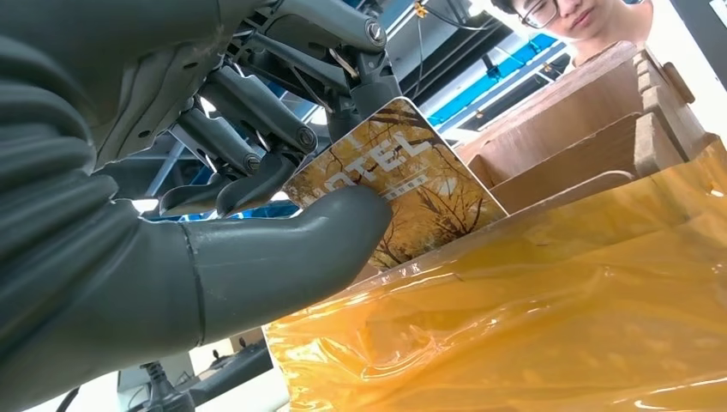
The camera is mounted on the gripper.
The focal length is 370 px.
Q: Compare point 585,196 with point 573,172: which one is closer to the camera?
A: point 585,196
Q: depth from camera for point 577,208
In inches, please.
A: 3.2 inches
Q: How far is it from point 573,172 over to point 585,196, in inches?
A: 1.4 inches
